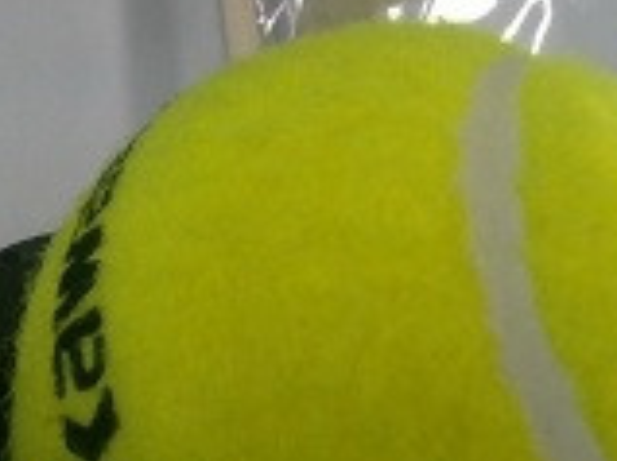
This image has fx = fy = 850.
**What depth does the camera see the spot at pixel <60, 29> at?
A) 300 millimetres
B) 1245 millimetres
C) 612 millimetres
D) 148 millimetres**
A

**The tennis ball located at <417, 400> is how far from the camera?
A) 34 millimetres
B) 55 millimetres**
B

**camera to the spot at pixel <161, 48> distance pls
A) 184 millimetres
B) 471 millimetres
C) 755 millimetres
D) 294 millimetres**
D

